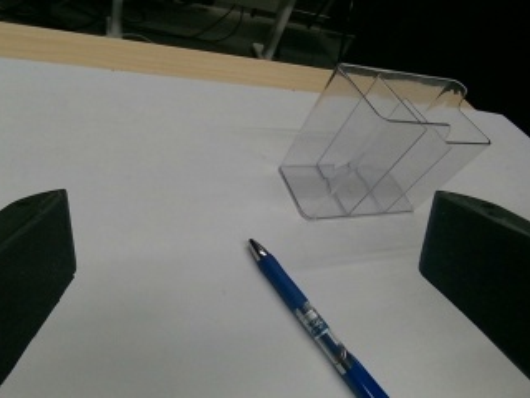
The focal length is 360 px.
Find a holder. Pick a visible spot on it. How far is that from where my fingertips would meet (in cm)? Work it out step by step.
Where the fingertips would meet: at (254, 223), depth ≈ 11.4 cm
Holder: at (388, 140), depth ≈ 22.6 cm
Ahead = object depth - fingertip depth = 22.6 - 11.4 = 11.2 cm
Right of the fingertips ≈ 9.4 cm
Down from the fingertips ≈ -4.5 cm
Total distance = √(ahead² + right² + down²) = √(11.2² + 9.4² + (-4.5)²) = 15.3 cm
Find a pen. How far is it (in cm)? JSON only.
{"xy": [353, 373], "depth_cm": 20.3}
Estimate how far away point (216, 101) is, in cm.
35.2
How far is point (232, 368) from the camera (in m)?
0.194
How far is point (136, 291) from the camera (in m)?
0.206
